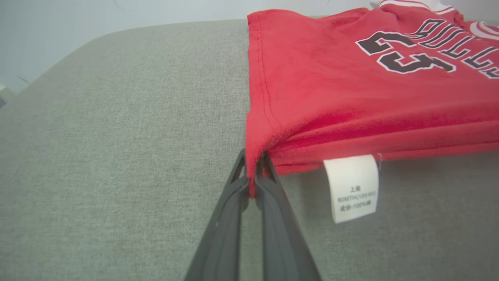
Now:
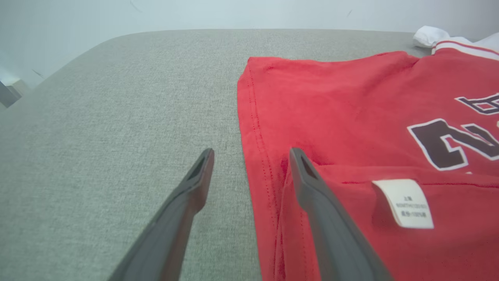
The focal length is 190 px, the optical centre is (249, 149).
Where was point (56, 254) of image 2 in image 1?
[70, 218]
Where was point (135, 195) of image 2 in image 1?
[139, 162]
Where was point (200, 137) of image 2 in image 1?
[195, 110]
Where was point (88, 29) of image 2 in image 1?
[73, 31]
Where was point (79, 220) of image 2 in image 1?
[89, 188]
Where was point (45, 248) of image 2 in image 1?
[58, 215]
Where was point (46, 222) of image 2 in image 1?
[57, 193]
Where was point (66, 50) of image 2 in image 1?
[52, 54]
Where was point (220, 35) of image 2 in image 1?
[205, 25]
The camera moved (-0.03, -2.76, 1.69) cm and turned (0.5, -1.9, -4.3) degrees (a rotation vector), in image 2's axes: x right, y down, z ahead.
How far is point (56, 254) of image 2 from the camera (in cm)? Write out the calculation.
Match in image 1: (70, 218)
Lens distortion: too large to triangulate
Depth ≈ 11.5 cm
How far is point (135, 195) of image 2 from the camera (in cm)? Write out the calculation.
Match in image 1: (139, 162)
Lens distortion: small
With the camera's turn undone = (139, 162) rotated by (-0.5, 1.9, 4.3) degrees = (146, 156)
Shift in y = 156 - 195 = -39 px
Pixels from centre = 156 - 149 = 7 px
Depth = (focal length · move down - pixels from centre · move ahead) / shift = (190 · (-2.76) - 7 · 1.69) / (-39) = (-524.4 - 11.83) / (-39) = -536.23 / (-39) = 13.7 cm
